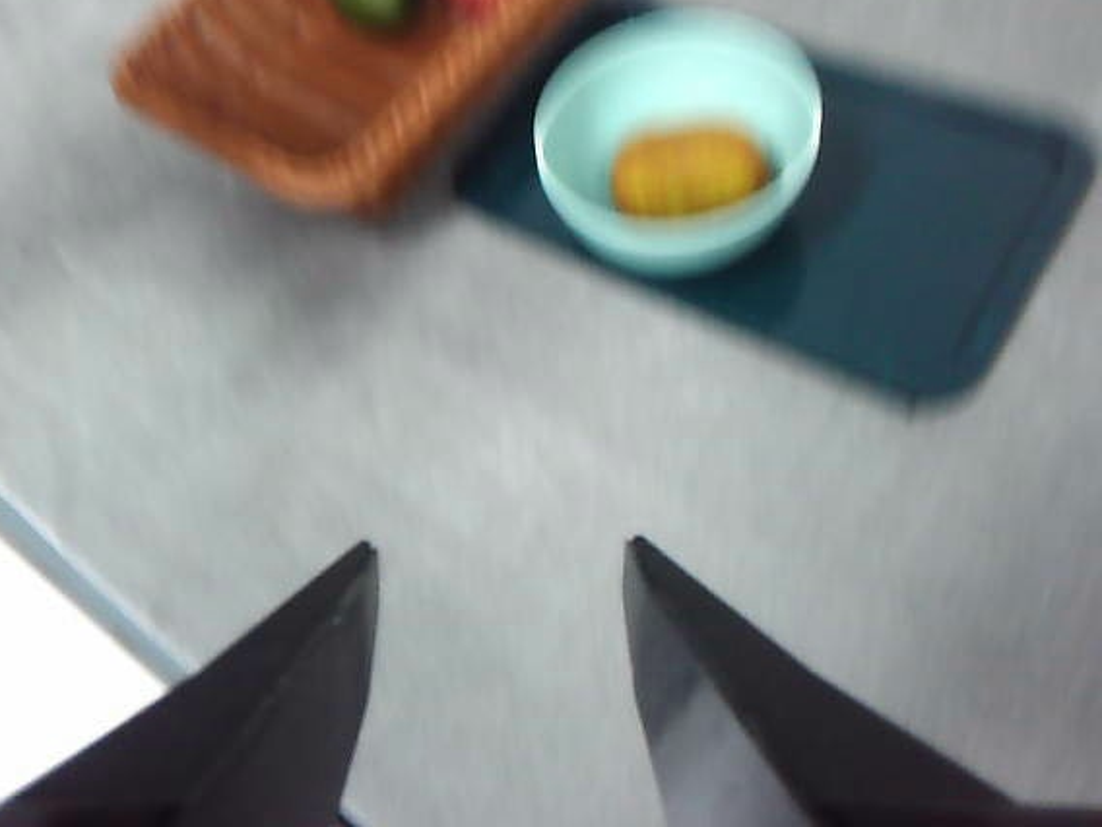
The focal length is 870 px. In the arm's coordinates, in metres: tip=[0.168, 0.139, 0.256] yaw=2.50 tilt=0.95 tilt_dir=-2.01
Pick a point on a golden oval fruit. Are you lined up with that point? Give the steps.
Golden oval fruit: pixel (691, 171)
Going straight down, the gripper lands at: (667, 769)
Offset right in the image ~ 0.037 m
Offset up in the image ~ 0.229 m
Image right, in the arm's axes = (cos(yaw), sin(yaw)) = (cos(2.50), sin(2.50)) = (-0.801, 0.598)
Image up, in the arm's axes = (-sin(yaw), cos(yaw)) = (-0.598, -0.801)
Move = offset right * image right + offset up * image up = 0.037 * (-0.801, 0.598) + 0.229 * (-0.598, -0.801) = (-0.167, -0.161) m
Target = tip + move = (0.168, 0.139) + (-0.167, -0.161) = (0.001, -0.022) m
Distance to move = sqrt((-0.167)**2 + (-0.161)**2) = 0.232 m
Lined up (within 0.02 m)? 0.232 >= 0.02, so no
